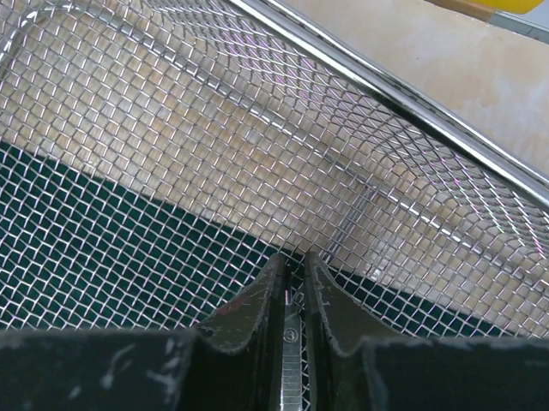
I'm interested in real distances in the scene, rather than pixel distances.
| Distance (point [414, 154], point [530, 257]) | 7.3 cm. |
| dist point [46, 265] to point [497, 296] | 19.4 cm. |
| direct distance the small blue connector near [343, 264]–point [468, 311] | Not in this picture. |
